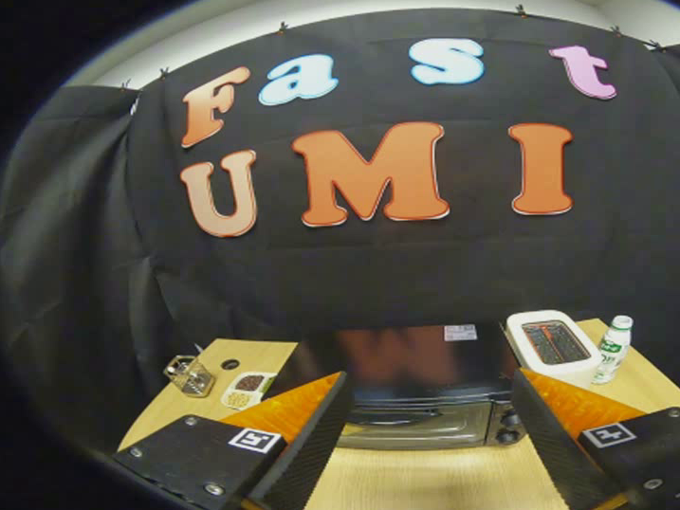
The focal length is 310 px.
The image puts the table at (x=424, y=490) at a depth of 32cm.
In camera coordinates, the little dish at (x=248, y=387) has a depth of 69cm.
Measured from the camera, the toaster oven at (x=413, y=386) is 36cm away.
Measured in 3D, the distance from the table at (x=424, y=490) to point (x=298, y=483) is 41cm.
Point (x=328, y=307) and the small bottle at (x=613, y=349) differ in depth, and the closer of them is the small bottle at (x=613, y=349).
